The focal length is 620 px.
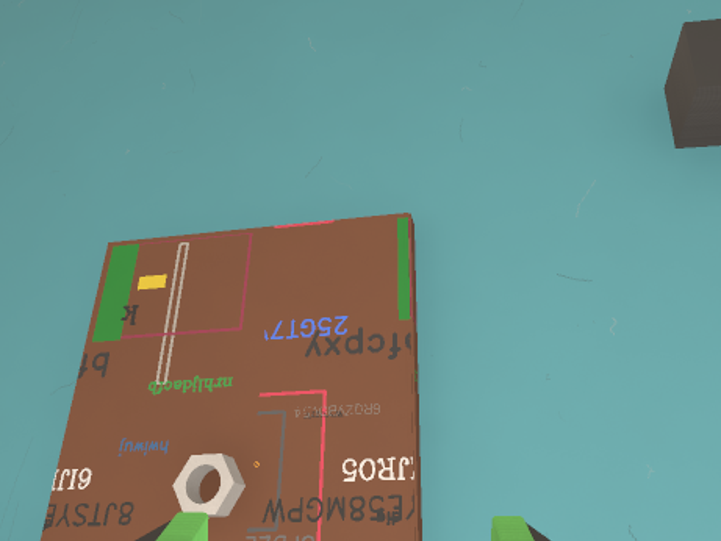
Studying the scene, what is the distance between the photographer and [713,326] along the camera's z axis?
0.715ft

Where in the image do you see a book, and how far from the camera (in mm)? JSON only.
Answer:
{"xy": [260, 393], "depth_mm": 236}

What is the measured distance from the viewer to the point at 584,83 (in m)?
0.274

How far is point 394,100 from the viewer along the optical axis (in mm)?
294

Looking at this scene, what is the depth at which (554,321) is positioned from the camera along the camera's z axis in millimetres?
232

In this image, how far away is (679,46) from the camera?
237 mm

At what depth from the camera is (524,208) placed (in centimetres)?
25.5

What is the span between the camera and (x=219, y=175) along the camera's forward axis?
299 mm

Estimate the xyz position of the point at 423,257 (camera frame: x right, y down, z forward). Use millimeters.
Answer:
(26, -6, 256)

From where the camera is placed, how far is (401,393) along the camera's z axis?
0.224m

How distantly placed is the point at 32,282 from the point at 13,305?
1.3cm

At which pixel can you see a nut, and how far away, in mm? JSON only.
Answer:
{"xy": [194, 480], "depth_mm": 223}

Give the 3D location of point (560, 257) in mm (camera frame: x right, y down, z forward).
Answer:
(79, -5, 242)

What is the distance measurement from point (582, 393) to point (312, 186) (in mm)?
145
